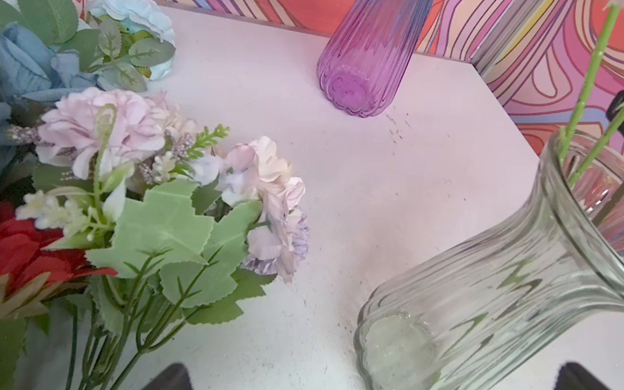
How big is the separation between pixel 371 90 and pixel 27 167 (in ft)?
1.086

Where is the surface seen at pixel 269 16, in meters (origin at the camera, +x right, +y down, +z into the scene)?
(-0.057, -0.242, 0.544)

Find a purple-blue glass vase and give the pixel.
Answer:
(391, 8)

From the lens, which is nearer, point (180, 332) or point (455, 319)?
point (455, 319)

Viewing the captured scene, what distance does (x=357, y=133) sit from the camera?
0.456m

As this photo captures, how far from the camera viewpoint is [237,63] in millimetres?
444

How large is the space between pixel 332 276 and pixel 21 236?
22.6 cm

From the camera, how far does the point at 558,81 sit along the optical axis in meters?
0.615

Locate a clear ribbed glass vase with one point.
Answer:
(523,292)

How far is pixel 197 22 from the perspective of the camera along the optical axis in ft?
1.498

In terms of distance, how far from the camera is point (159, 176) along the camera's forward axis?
17.4 centimetres

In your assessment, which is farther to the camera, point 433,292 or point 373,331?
point 373,331

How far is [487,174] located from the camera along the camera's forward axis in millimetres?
512

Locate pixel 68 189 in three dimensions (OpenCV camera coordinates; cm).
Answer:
(-8.8, -0.3, 15.5)

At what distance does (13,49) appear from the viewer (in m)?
0.209

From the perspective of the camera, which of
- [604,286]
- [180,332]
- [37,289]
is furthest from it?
[180,332]

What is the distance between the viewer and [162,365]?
0.854 ft

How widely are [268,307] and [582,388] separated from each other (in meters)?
0.247

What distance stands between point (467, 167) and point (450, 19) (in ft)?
1.008
